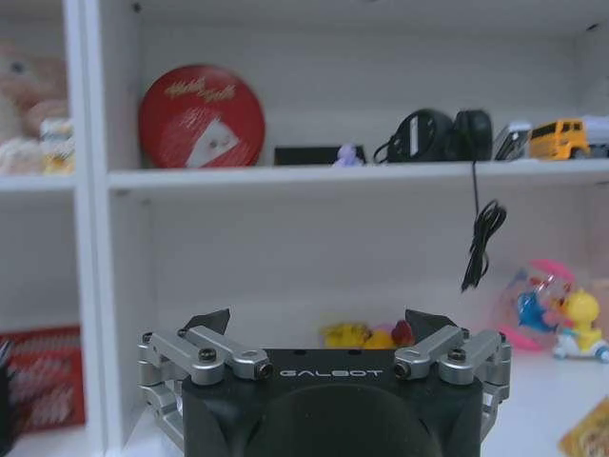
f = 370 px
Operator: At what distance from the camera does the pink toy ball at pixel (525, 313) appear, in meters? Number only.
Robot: 0.700
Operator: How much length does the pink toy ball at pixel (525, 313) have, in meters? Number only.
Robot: 0.186
